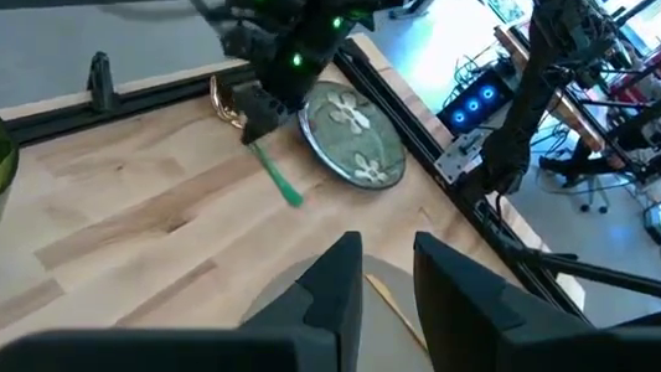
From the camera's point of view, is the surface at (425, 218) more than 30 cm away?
yes

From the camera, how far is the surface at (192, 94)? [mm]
547 mm.

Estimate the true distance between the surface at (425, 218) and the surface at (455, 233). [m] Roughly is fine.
Approximately 0.07 m.

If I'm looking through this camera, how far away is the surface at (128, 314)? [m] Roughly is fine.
Around 0.37 m.

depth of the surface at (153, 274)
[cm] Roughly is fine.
Looks like 40 cm.

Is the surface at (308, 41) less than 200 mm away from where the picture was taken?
no

